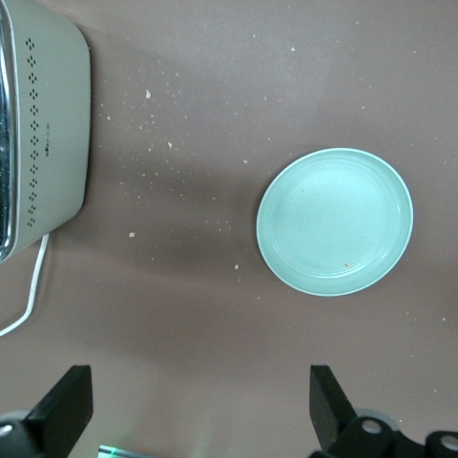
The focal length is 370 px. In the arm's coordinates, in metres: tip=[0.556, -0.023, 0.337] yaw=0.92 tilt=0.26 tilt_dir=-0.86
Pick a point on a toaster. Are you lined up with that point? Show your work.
Toaster: at (5, 73)
Going straight down, the gripper lands at: (231, 192)
Offset right in the picture ≈ -0.165 m
Offset up in the picture ≈ 0.137 m
Picture right, in the arm's axes = (cos(yaw), sin(yaw)) = (cos(0.92), sin(0.92)) = (0.606, 0.796)
Picture up, in the arm's axes = (-sin(yaw), cos(yaw)) = (-0.796, 0.606)
Move = offset right * picture right + offset up * picture up = -0.165 * (0.606, 0.796) + 0.137 * (-0.796, 0.606) = (-0.209, -0.048) m
Target = tip + move = (0.556, -0.023) + (-0.209, -0.048) = (0.347, -0.071) m
Length of the move = sqrt((-0.209)^2 + (-0.048)^2) = 0.214 m
Lined up (within 0.02 m)? 0.214 >= 0.02, so no
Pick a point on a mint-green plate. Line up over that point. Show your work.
Mint-green plate: at (335, 217)
Going straight down, the gripper lands at: (231, 192)
Offset right in the picture ≈ 0.137 m
Offset up in the picture ≈ -0.034 m
Picture right, in the arm's axes = (cos(yaw), sin(yaw)) = (cos(0.92), sin(0.92)) = (0.606, 0.796)
Picture up, in the arm's axes = (-sin(yaw), cos(yaw)) = (-0.796, 0.606)
Move = offset right * picture right + offset up * picture up = 0.137 * (0.606, 0.796) + (-0.034) * (-0.796, 0.606) = (0.110, 0.088) m
Target = tip + move = (0.556, -0.023) + (0.110, 0.088) = (0.666, 0.065) m
Length of the move = sqrt(0.110^2 + 0.088^2) = 0.141 m
Lined up to begin with (within 0.02 m)? 0.141 >= 0.02, so no
